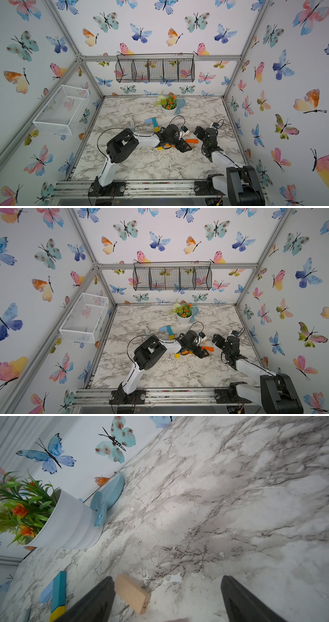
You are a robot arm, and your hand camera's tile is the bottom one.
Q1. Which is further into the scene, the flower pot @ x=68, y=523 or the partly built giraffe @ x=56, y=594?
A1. The partly built giraffe.

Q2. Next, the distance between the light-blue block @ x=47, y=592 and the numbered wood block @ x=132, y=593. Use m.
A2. 0.317 m.

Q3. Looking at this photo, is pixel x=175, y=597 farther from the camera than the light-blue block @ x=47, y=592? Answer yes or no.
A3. No.

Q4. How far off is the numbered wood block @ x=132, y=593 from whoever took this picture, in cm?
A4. 18.6 cm.

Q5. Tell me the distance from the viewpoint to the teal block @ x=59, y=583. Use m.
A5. 0.306 m.

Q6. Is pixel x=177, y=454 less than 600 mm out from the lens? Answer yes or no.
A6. Yes.

